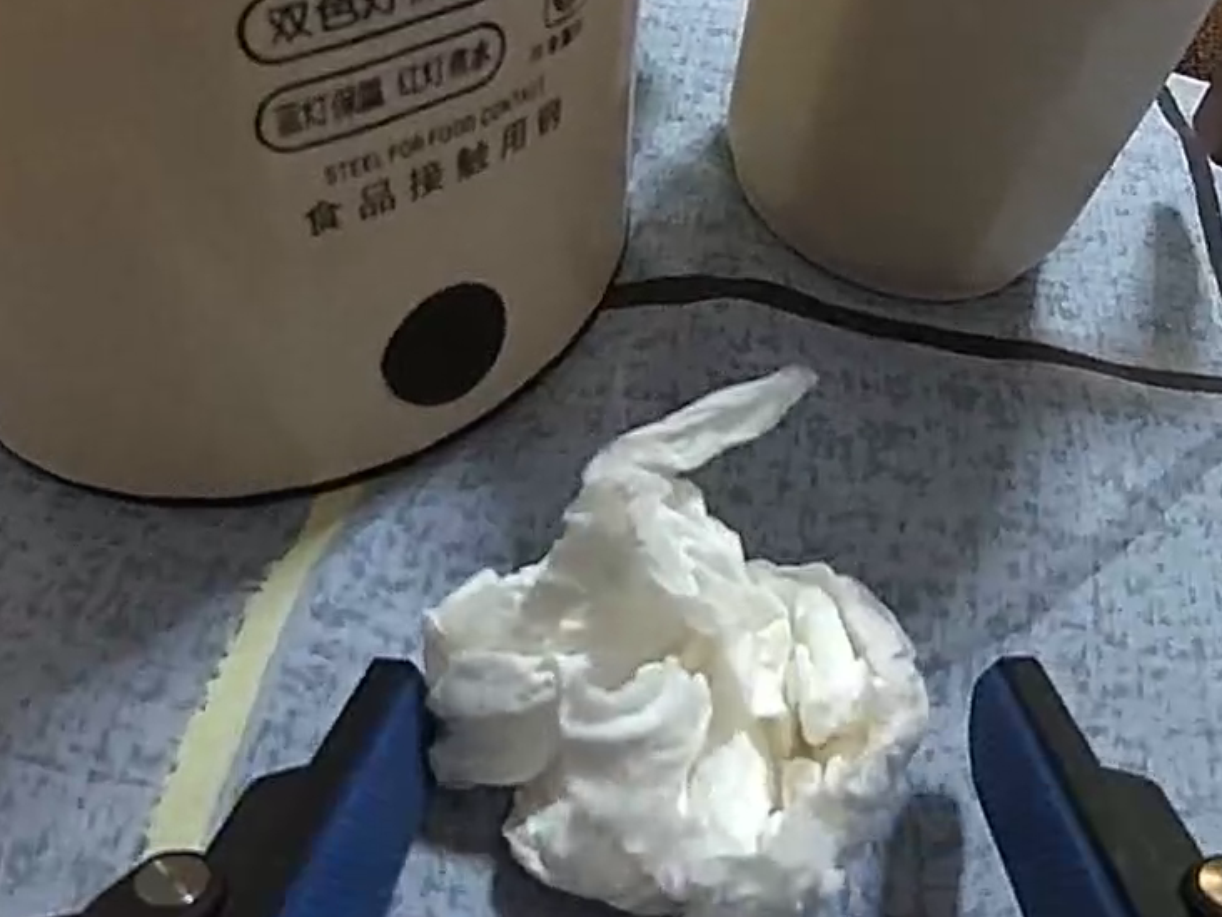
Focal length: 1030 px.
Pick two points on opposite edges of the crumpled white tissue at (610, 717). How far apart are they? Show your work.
Real size ≈ 5.5 cm
Edges: (441, 782), (891, 612)
Size in the image = √((891 - 441)² + (782 - 612)²) = 481 px
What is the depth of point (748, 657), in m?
0.10
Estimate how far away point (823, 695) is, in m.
0.11
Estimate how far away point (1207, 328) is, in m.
0.20
